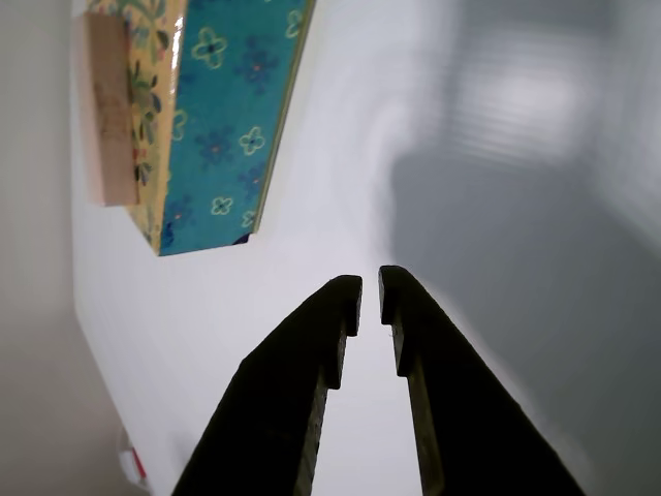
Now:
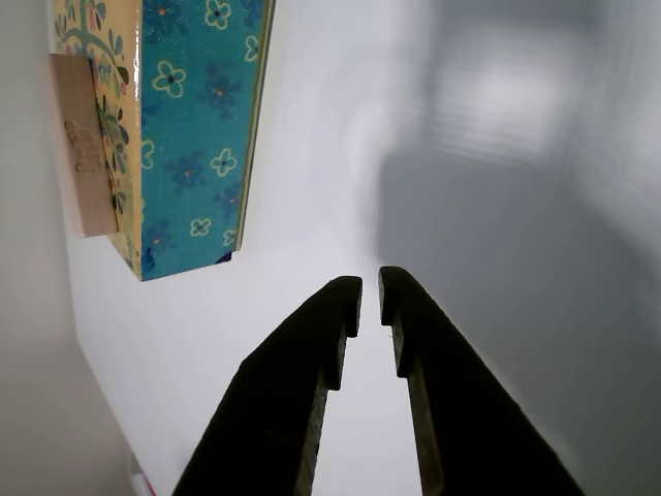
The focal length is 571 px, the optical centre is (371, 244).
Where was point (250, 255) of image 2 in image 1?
[267, 240]
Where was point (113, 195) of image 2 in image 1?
[136, 166]
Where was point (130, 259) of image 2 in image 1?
[149, 233]
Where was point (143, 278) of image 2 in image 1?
[160, 253]
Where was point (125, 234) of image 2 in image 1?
[146, 206]
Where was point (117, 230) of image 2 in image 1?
[137, 202]
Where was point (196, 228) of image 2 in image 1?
[218, 207]
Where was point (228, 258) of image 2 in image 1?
[245, 241]
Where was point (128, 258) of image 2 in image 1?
[147, 232]
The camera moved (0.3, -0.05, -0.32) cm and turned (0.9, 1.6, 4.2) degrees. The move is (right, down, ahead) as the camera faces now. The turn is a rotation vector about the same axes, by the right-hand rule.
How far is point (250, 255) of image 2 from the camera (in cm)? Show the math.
Same point in image 1: (267, 240)
Lens distortion: small
Corrected for the turn = (267, 240) rotated by (-0.9, -1.6, -4.2) degrees = (251, 257)
Disparity in y = 257 - 255 = 2 px, too small to triangulate
Depth ≈ 25.4 cm
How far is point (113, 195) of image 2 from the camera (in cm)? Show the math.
Same point in image 1: (136, 166)
Lens distortion: too large to triangulate
Depth ≈ 20.8 cm
